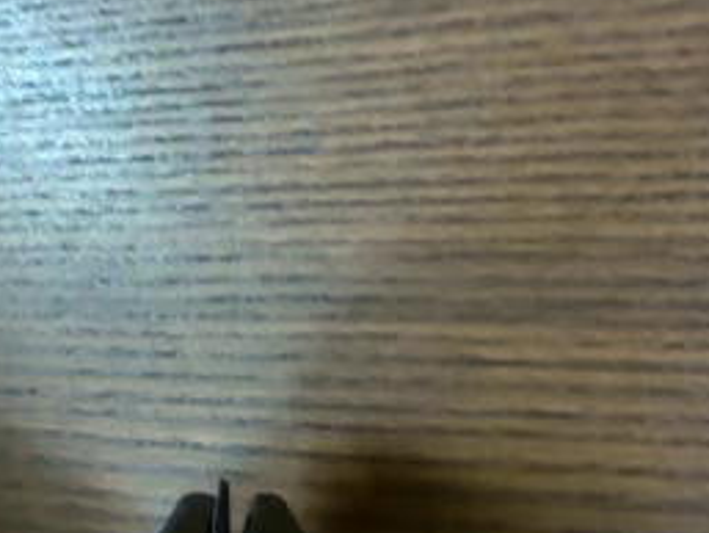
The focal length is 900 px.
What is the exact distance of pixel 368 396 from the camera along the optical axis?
0.10 m

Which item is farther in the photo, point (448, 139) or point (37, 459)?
point (37, 459)

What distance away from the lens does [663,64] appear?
88 mm

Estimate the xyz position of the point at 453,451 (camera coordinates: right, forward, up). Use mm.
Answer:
(10, 101, -20)

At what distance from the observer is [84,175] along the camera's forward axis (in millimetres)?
106

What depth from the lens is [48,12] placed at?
10.4 centimetres

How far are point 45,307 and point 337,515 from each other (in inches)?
1.74

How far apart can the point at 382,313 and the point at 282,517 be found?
0.03 metres

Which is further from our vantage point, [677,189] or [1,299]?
[1,299]

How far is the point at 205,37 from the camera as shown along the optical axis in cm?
9.9

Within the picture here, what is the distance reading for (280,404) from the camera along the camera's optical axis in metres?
0.10

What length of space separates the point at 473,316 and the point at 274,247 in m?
0.02

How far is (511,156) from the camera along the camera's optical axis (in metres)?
0.09

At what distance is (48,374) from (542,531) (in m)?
0.06

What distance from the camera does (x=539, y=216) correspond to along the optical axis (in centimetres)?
9.4

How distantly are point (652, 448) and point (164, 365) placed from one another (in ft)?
0.18

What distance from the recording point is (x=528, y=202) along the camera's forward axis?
94 mm

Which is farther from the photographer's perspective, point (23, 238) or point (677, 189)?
point (23, 238)

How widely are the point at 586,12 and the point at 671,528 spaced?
0.05 m

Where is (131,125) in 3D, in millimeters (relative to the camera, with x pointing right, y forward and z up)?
(-27, 104, 17)

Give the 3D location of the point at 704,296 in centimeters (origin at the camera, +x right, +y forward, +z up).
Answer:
(3.3, 9.1, -0.3)
